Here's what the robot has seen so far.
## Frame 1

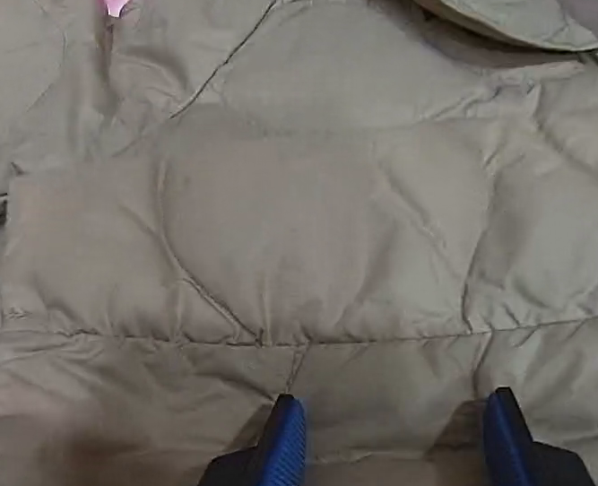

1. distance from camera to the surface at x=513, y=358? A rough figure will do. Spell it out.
Twelve centimetres.
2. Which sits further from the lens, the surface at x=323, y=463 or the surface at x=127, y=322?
The surface at x=127, y=322.
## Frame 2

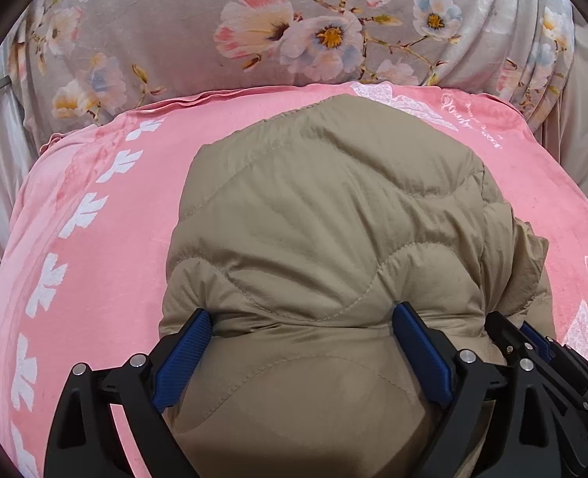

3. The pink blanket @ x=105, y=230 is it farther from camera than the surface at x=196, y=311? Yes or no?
Yes.
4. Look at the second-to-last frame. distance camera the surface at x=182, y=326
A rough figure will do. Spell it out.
Thirteen centimetres.
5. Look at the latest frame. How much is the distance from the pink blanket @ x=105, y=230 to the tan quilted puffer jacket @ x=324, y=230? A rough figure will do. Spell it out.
Thirty-four centimetres.
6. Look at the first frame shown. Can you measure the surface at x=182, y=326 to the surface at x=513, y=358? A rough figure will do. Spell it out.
Eight centimetres.
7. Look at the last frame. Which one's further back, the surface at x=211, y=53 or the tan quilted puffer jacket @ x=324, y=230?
The surface at x=211, y=53.
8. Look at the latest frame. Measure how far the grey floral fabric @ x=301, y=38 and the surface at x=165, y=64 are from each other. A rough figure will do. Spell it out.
Thirty-three centimetres.
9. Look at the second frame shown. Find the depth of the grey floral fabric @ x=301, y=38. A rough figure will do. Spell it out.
Forty-one centimetres.
